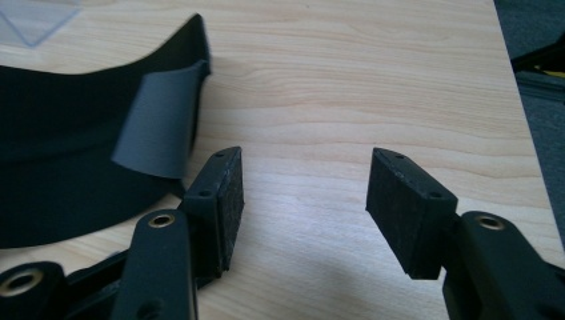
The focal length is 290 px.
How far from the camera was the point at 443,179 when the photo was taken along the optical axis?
15.8cm

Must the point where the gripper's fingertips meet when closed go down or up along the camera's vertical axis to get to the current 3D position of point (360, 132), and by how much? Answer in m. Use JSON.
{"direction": "up", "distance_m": 0.023}

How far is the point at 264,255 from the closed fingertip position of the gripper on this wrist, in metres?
0.051

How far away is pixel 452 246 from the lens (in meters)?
0.070

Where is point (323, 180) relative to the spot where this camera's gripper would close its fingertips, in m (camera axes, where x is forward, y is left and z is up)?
(0.049, -0.014, -0.005)

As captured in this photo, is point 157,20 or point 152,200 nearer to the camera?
point 152,200

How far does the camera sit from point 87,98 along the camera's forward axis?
202 mm

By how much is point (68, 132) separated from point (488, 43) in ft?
1.011

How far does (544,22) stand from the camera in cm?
112.2

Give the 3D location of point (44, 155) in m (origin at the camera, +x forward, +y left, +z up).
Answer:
(0.176, 0.146, 0.003)

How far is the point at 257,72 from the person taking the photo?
21.1 centimetres

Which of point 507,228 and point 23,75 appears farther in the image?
point 23,75

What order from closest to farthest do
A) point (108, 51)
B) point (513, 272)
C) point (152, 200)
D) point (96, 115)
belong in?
point (513, 272)
point (152, 200)
point (96, 115)
point (108, 51)

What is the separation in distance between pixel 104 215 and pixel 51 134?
78 millimetres

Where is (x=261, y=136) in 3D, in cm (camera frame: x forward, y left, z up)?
(17.9, 1.2, 1.4)

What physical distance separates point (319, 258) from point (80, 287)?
0.099 meters

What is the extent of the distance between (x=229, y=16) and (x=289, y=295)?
230 millimetres

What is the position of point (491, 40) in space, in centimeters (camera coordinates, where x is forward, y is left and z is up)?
(22.4, -16.3, 9.3)

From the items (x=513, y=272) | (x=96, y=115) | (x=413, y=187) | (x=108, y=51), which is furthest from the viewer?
(x=108, y=51)

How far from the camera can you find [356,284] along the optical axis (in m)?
0.131

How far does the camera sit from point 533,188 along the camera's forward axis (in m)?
0.153

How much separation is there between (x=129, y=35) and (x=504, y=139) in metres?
0.287

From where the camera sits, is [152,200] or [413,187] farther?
[152,200]

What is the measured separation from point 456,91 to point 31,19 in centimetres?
35.9

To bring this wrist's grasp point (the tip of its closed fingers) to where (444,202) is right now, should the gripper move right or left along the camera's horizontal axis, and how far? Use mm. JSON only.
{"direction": "right", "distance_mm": 31}

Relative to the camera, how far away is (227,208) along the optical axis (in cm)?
8.1

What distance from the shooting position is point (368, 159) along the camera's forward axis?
0.168 metres
